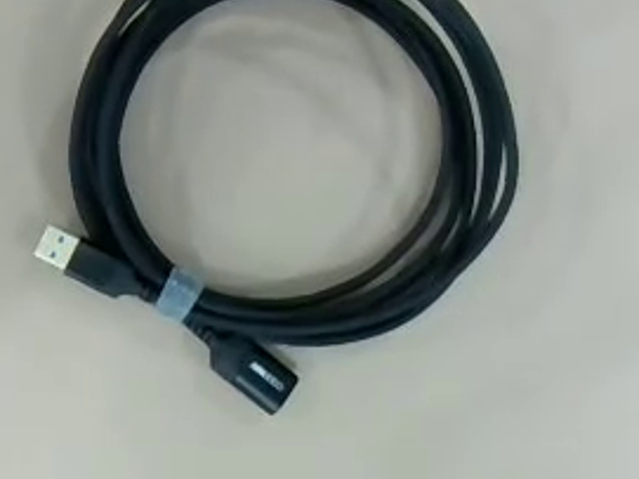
The spot at pixel (394, 86) lies at roughly 315 millimeters from the camera.
Measured from the camera, the spot at pixel (199, 475) is 310 millimeters away.
The image puts the spot at pixel (545, 423) at a depth of 339 millimeters.
In the comparison between the spot at pixel (618, 277) and the spot at pixel (95, 29), the closer to the camera is the spot at pixel (95, 29).
